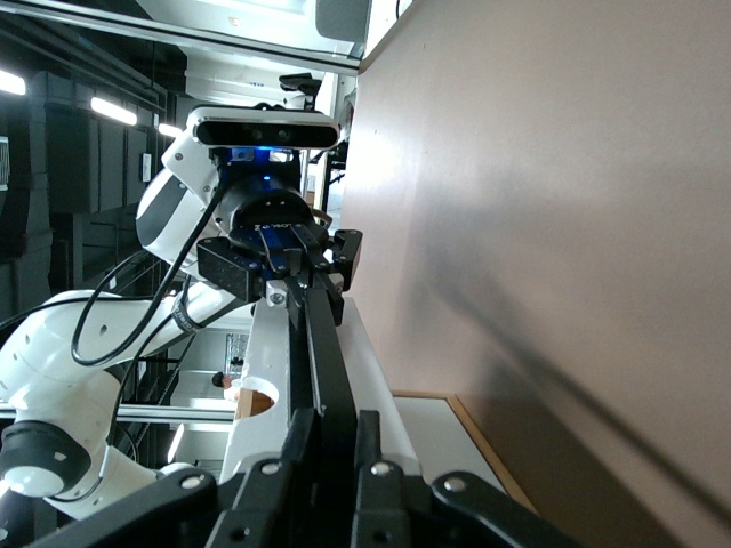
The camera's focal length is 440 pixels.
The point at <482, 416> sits 38.1 cm from the camera.
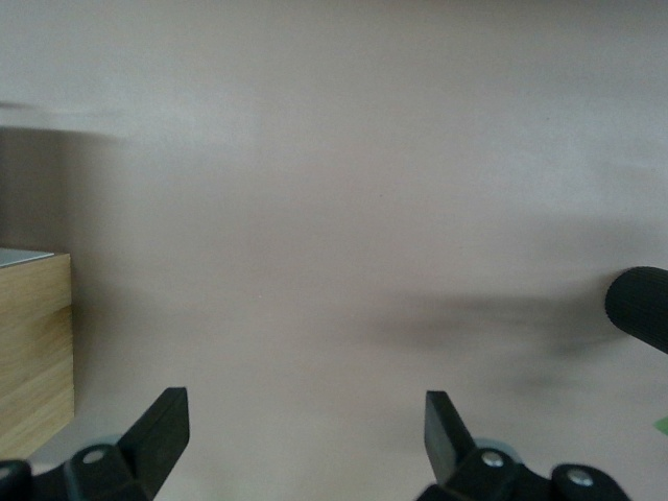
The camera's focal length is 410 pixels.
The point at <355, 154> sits 53.0 cm from the camera.
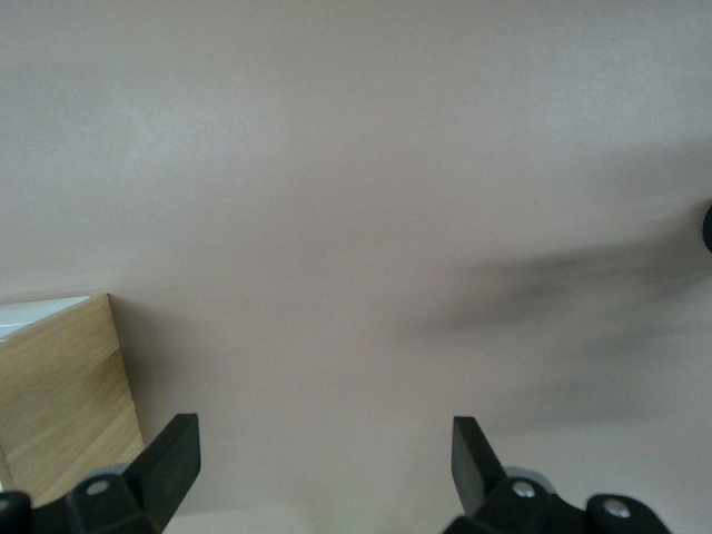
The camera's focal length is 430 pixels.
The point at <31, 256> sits 53.3 cm from the camera.
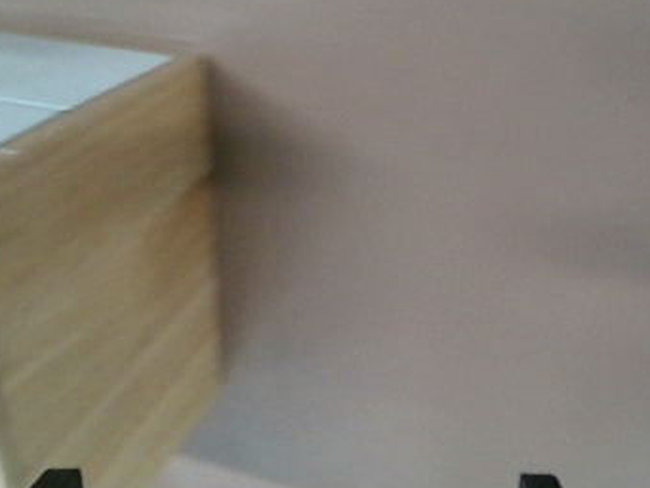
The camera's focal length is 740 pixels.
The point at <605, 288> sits 41.3 cm from the camera.
